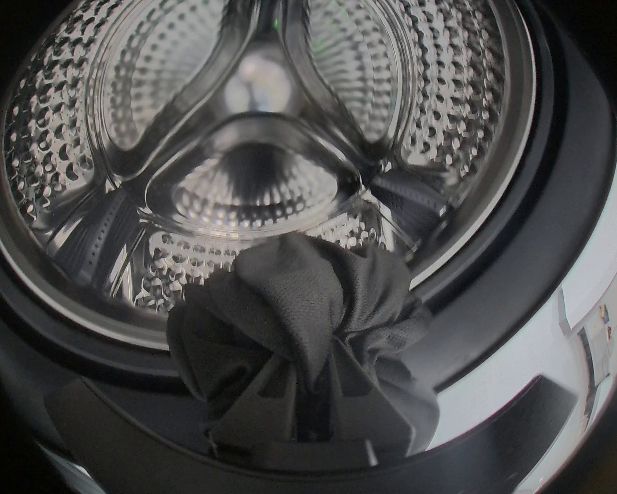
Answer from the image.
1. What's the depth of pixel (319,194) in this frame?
31 cm
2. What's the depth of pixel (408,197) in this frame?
21 cm
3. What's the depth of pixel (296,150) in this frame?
23 cm
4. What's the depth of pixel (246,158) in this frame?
21 cm
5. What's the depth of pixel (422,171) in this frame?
23 cm
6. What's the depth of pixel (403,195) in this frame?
21 cm
